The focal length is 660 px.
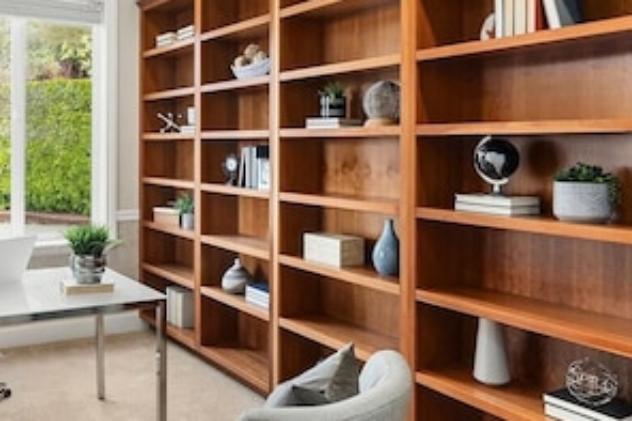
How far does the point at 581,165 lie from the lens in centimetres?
233

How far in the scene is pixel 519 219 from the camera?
238 centimetres

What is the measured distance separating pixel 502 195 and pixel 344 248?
2.76 ft

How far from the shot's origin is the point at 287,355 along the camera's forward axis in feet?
11.5

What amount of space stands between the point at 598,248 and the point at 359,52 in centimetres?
144

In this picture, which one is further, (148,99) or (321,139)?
(148,99)

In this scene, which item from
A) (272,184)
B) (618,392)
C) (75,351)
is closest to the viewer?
(618,392)

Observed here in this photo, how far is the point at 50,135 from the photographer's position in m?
4.37

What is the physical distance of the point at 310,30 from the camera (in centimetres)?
344

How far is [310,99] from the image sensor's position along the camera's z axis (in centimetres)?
347

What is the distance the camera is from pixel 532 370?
2657 mm

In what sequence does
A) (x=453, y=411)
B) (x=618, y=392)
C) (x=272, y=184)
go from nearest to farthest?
(x=618, y=392), (x=453, y=411), (x=272, y=184)

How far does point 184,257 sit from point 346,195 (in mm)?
1824

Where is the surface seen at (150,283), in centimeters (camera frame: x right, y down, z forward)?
(-122, 53, 478)

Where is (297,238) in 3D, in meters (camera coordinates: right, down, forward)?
(-0.11, 0.14, 3.50)

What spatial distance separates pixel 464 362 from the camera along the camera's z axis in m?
2.84

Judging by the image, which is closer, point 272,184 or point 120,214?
point 272,184

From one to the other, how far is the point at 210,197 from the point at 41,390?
1489 millimetres

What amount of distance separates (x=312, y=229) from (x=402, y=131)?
1.03 meters

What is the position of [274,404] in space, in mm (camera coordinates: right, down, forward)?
(-111, 470, 1667)

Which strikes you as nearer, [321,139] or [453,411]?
[453,411]

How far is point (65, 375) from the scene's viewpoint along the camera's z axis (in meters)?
3.72

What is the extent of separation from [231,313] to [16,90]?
81.6 inches
